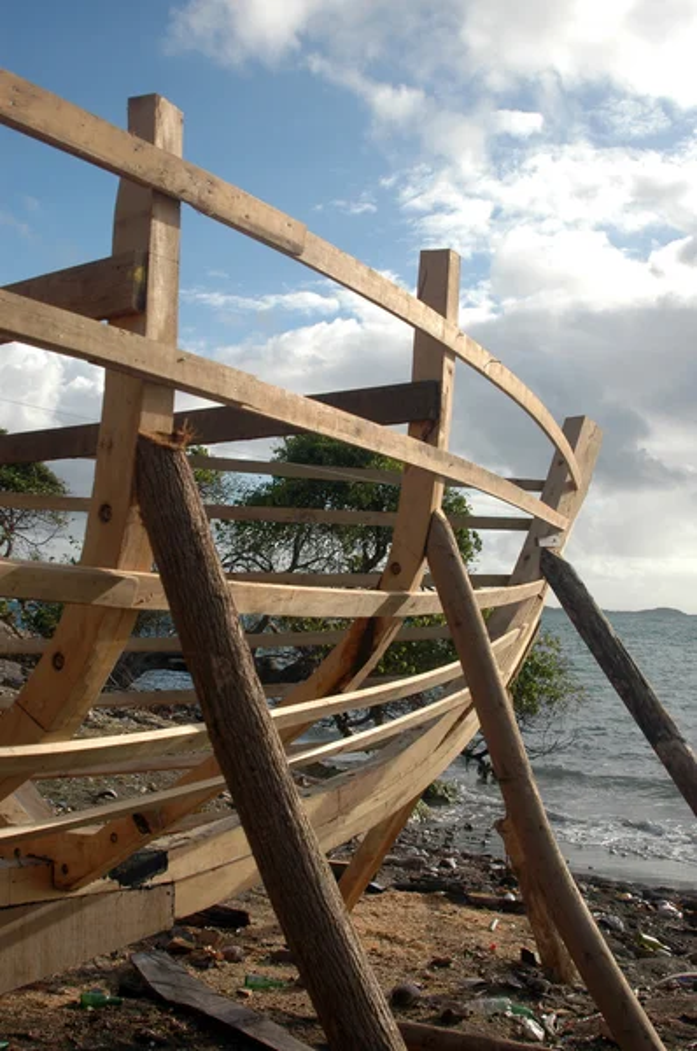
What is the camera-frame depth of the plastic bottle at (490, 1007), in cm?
511.3
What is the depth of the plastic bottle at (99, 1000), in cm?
458.2
